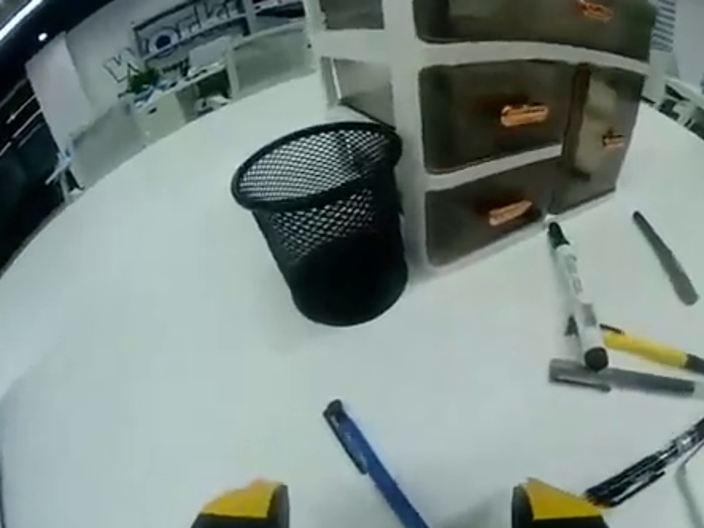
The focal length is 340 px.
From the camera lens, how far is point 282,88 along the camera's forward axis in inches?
28.68

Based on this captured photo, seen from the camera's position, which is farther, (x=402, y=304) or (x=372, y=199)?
(x=402, y=304)

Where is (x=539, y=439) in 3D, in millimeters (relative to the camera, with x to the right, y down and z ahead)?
(93, 85, 131)

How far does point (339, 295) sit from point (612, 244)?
0.720 ft

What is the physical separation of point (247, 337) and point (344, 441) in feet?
0.33

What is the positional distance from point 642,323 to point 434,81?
197mm

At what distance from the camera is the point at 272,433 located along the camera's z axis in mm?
164

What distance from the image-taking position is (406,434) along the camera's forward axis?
0.15 metres

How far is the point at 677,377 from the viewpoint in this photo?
0.408 ft

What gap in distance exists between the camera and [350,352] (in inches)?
7.53

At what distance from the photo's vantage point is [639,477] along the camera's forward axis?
9.4cm

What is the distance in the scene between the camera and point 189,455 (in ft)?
0.53

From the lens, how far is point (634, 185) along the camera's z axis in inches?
10.49

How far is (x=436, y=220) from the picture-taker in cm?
18.5

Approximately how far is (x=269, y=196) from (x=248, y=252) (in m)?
0.10

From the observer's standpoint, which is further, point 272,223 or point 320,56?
point 320,56

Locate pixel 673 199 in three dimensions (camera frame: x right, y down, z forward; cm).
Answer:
(35.0, -9.9, 24.4)

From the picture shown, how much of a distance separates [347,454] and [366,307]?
0.09 meters

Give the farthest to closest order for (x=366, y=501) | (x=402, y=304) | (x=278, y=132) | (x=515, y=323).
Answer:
(x=278, y=132)
(x=402, y=304)
(x=515, y=323)
(x=366, y=501)

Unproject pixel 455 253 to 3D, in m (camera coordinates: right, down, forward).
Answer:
(0.066, -0.008, 0.208)

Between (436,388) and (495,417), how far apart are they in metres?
0.04

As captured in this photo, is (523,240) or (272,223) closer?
(272,223)

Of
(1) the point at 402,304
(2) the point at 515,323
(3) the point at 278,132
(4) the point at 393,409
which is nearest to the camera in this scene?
(4) the point at 393,409
